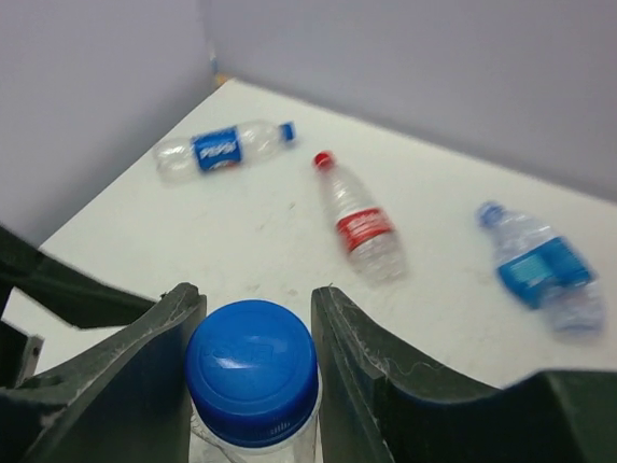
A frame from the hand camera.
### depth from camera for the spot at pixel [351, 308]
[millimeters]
118

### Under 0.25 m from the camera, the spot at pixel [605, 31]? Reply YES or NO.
NO.

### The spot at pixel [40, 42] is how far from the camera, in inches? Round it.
24

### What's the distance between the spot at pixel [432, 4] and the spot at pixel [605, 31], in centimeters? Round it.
20

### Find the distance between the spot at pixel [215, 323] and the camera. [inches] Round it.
4

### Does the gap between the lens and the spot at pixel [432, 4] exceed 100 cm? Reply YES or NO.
NO.

